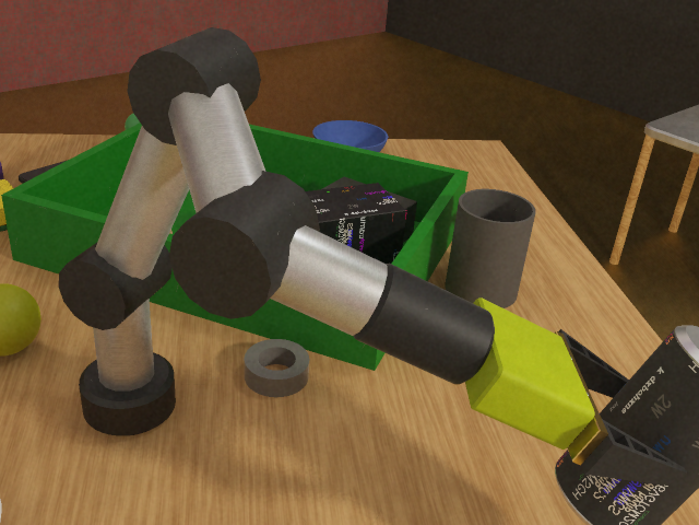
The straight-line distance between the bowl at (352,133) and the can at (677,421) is 77 cm.
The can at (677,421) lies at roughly 41 cm from the camera.
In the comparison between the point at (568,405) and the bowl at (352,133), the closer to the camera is the point at (568,405).
